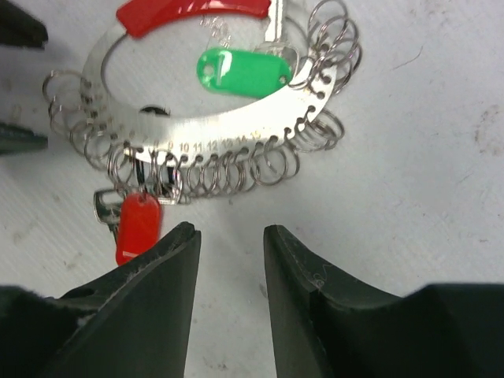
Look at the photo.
> With left and right reversed by mistake, which of the red key at (140, 208) or the green key at (240, 72) would be picked as 'the one on the left'? Return JSON.
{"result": "the green key"}
> To crop the red key at (140, 208) out of this picture while leaving the green key at (240, 72) in, which edge, left or right, should the crop come from? Return JSON.
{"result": "left"}
